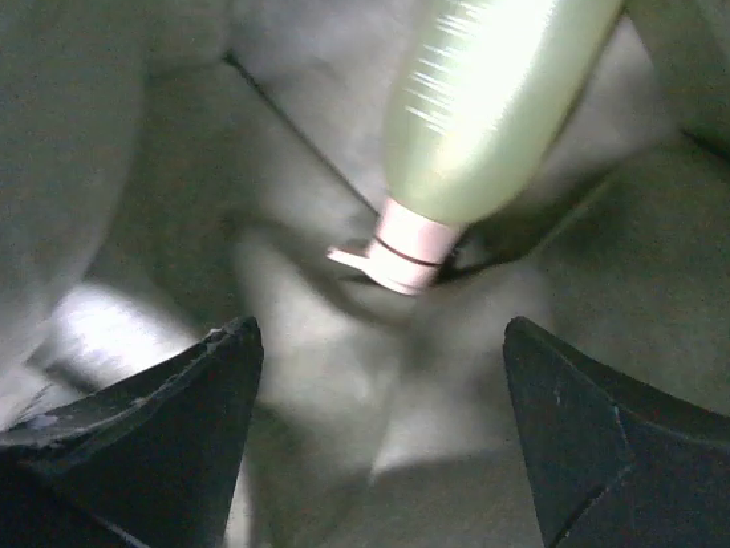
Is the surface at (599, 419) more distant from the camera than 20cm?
no
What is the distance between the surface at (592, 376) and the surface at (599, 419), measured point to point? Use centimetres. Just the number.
1.3
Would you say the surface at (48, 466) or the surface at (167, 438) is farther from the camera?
surface at (167, 438)
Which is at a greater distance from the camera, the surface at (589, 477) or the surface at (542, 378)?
surface at (542, 378)
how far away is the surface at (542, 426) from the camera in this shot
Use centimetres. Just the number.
11.5
